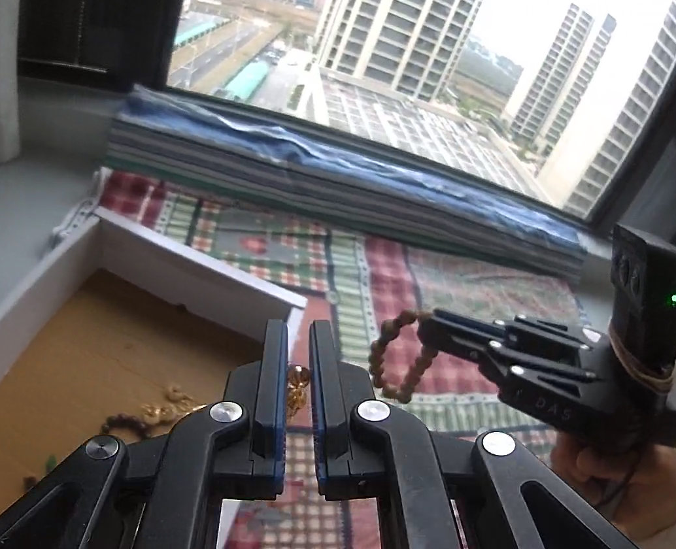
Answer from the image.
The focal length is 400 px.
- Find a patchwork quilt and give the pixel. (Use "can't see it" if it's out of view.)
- x=461, y=280
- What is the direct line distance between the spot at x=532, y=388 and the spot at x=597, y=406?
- 34 millimeters.
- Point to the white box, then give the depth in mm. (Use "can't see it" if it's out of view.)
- x=200, y=257, 482 millimeters
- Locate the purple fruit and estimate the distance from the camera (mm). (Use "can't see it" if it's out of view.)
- can't see it
